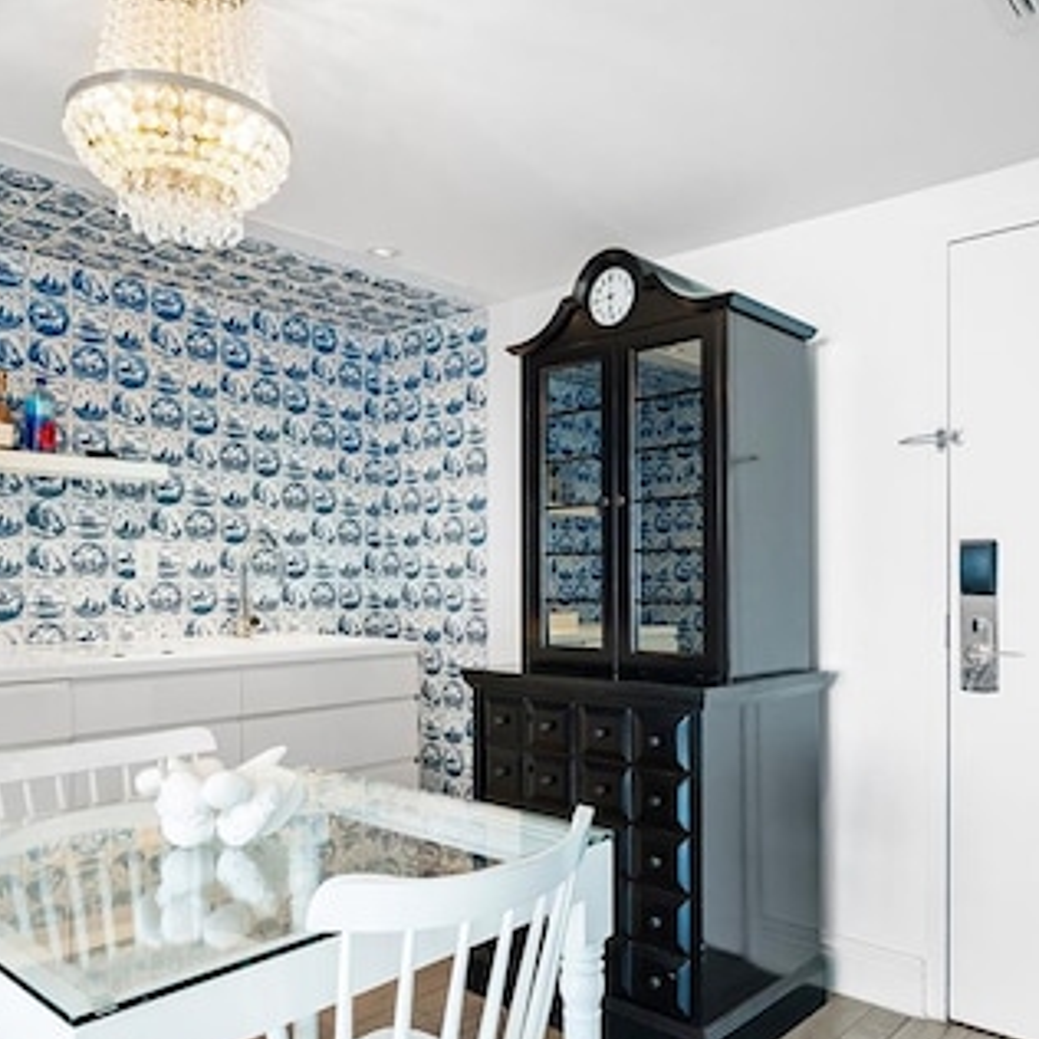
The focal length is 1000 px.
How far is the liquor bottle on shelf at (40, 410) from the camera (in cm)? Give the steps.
Edges: (40, 376), (40, 452)
Actual size ≈ 24.4 cm
Size in the image = 452 - 376 = 76 px
Distance from the camera = focal length * actual size / size in the image = 1000 * 24.4 / 76 = 321.1 cm
